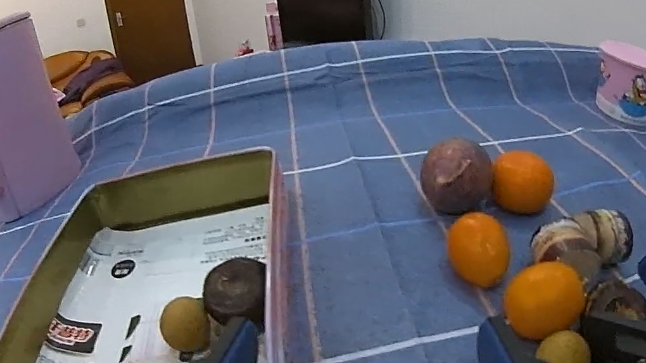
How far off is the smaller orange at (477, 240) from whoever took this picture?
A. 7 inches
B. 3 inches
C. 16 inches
A
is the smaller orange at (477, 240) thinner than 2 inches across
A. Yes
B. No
A
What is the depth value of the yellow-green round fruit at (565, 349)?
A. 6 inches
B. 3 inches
A
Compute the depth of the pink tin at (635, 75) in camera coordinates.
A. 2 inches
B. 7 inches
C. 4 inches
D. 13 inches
D
